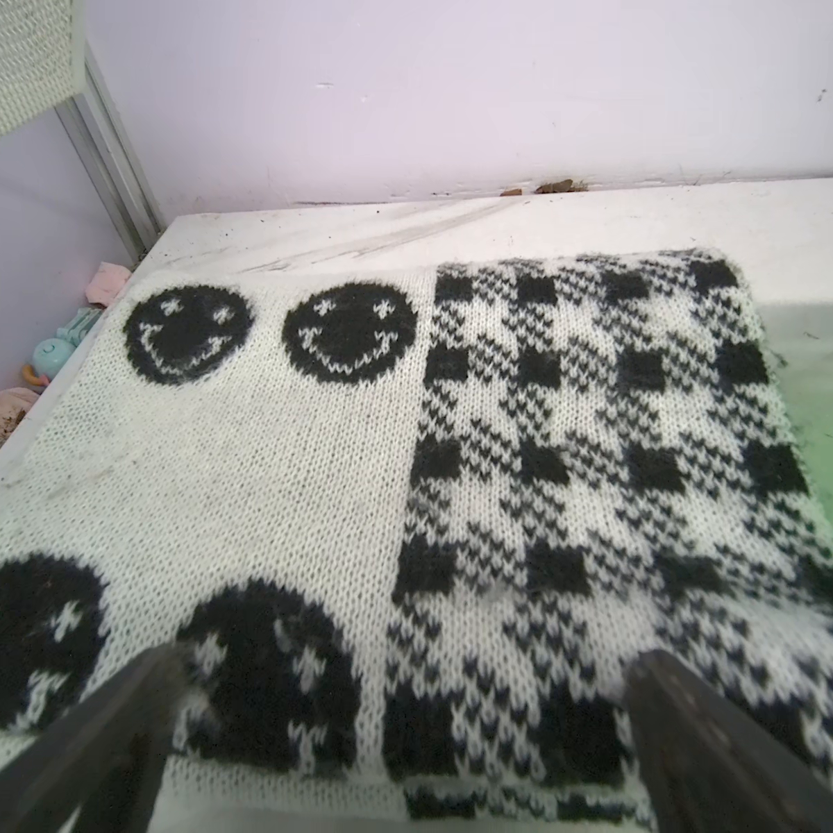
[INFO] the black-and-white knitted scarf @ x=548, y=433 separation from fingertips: 10.2 cm
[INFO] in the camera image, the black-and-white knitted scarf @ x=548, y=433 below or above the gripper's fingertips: above
